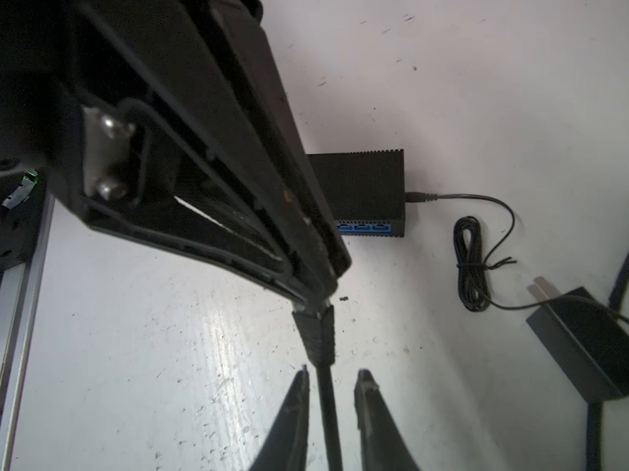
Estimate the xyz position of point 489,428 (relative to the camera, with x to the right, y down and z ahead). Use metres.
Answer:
(0.106, 0.109, 0.154)

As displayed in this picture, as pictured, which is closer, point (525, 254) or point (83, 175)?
point (83, 175)

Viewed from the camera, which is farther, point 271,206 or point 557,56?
point 557,56

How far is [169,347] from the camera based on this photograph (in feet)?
0.726

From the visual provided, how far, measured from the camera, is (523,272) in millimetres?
185

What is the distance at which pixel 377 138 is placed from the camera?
0.878 ft

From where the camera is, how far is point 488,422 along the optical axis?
15.6cm

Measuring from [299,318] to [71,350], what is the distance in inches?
10.13

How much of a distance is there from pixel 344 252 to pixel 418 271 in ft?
0.459

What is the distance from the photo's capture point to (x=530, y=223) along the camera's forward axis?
0.198 m

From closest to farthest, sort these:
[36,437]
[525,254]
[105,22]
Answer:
[105,22] → [525,254] → [36,437]

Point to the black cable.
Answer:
[330,416]

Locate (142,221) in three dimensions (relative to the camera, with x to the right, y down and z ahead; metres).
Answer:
(-0.052, -0.004, 0.084)

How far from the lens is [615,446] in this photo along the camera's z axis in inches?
5.45

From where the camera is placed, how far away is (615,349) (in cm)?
12.7

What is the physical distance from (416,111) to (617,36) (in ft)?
0.753

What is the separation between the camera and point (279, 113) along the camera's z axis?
0.261 ft

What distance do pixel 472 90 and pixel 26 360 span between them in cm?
48.0
